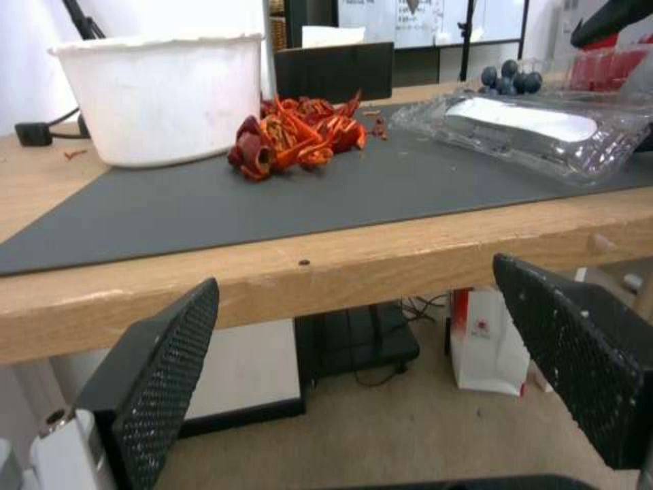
Which is further off, the spot at 409,148 or the spot at 7,330? the spot at 409,148
Give the depth of the spot at 305,351 relative to the camera. 46.7 inches
Straight-line distance, the spot at 276,337 to the spot at 305,351? 9.2 inches
Less than 5 inches from the camera: is that where the spot at 129,296 is? Yes or no? no
camera to the spot at 337,316 distance pls 51.9 inches
dist the spot at 409,148 to the spot at 7,330? 12.3 inches
Which is more close to camera, the spot at 439,60 or the spot at 276,337? the spot at 276,337
What is the true 3D distance from the spot at 129,296 to the spot at 337,316? 46.5 inches
